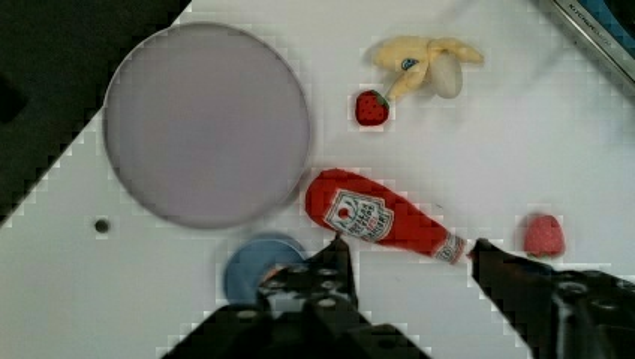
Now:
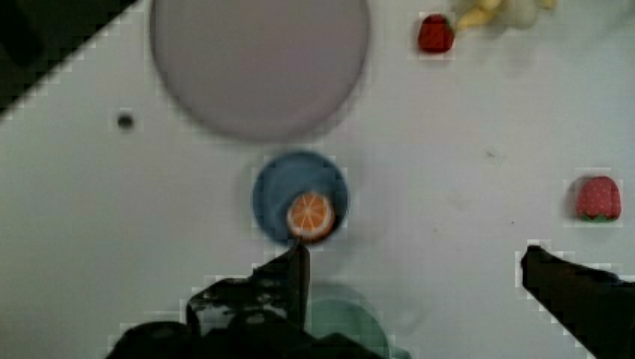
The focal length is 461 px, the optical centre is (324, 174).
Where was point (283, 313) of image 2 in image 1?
on the gripper
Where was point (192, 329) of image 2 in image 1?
on the gripper
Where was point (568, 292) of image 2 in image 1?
on the gripper
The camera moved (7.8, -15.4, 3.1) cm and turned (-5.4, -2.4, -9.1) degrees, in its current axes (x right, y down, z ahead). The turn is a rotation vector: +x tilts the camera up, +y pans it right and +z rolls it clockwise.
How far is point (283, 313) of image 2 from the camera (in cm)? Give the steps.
In image 1: it moves with the camera, so can't triangulate
Depth ≈ 11.0 cm
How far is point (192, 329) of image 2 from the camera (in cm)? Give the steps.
In image 1: it moves with the camera, so can't triangulate
Depth ≈ 10.5 cm
